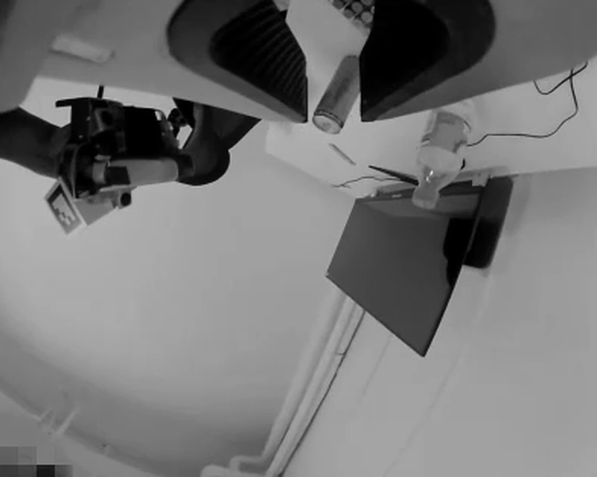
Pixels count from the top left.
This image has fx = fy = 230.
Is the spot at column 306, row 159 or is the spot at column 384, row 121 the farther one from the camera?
The spot at column 306, row 159.
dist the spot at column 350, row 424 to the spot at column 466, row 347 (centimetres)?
Around 60.8 centimeters.
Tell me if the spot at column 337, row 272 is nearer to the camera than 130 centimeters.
Yes.
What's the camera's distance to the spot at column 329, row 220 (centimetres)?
Around 132.6 centimeters.
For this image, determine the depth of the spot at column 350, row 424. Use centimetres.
Around 78.0 centimeters.
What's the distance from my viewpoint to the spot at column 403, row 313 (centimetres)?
Around 46.8 centimeters.
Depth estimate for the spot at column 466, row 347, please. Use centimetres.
Around 47.2 centimeters.
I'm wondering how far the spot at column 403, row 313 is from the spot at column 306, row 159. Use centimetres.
Around 84.2 centimeters.
